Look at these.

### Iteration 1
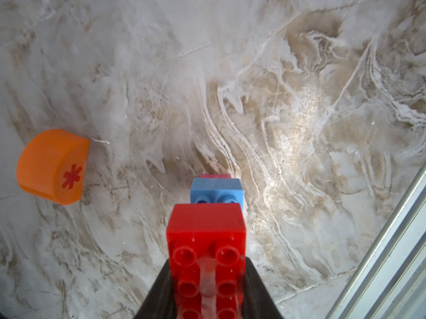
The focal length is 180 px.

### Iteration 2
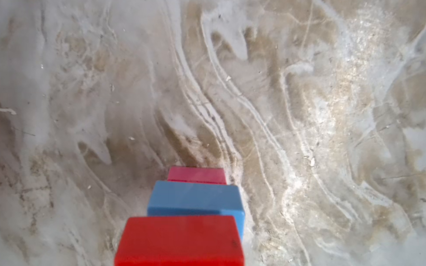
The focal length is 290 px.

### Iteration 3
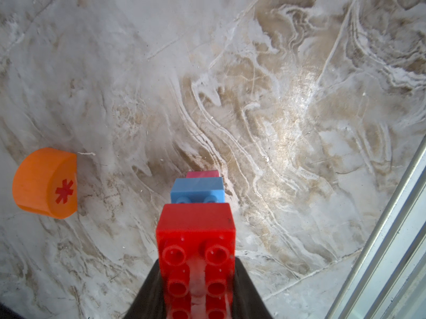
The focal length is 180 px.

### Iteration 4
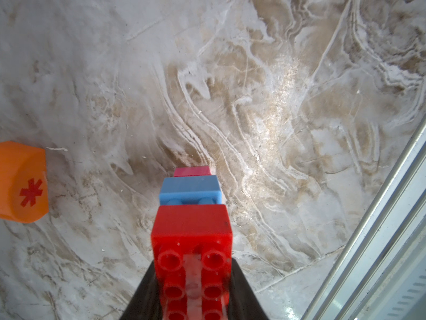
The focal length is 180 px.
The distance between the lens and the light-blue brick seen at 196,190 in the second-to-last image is 10.0 centimetres.
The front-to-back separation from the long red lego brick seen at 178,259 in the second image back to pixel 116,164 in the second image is 10.2 centimetres.
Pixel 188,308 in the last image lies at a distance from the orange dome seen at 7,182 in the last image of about 15.6 centimetres.
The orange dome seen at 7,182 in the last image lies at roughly 11.8 centimetres from the camera.
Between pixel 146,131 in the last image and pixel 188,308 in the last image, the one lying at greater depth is pixel 146,131 in the last image.
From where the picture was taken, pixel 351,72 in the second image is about 16.2 centimetres away.
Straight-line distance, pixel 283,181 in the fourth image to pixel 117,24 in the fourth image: 18.3 centimetres.
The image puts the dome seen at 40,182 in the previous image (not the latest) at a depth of 14.4 centimetres.
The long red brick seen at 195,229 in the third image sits 6.8 centimetres from the camera.
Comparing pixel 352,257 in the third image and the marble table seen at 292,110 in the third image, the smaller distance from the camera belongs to the marble table seen at 292,110 in the third image.
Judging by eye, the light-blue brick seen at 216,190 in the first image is 10.3 centimetres from the camera.
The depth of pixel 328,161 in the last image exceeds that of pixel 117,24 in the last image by 5.3 centimetres.
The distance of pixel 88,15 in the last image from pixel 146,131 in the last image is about 8.4 centimetres.
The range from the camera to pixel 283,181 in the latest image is 18.0 centimetres.
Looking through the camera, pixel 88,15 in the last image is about 12.2 centimetres away.
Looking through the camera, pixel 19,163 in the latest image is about 12.5 centimetres away.
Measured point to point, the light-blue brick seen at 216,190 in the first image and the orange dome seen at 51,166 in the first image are 14.2 centimetres apart.
